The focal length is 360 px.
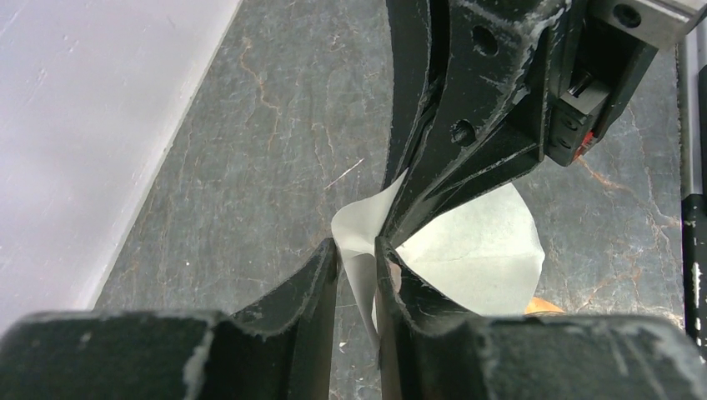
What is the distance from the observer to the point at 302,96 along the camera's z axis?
1.869 feet

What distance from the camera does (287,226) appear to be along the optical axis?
19.19 inches

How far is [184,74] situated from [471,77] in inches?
25.88

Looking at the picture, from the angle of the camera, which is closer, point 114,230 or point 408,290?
point 408,290

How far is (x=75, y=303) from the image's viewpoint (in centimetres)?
50.8

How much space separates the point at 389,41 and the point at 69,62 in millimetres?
444

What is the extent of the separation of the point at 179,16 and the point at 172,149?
22.6cm

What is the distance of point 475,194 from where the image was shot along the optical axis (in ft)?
0.522

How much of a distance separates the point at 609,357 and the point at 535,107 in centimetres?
9.6

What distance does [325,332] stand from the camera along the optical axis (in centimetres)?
10.0

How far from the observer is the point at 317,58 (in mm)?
593

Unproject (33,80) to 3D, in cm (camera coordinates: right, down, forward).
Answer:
(-39.3, -14.6, 43.2)

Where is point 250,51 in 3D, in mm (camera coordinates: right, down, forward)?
(-193, -266, 637)

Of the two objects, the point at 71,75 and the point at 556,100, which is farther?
the point at 71,75

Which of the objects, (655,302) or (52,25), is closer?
(655,302)

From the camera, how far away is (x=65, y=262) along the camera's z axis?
0.493 meters

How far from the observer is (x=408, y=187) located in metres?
0.138
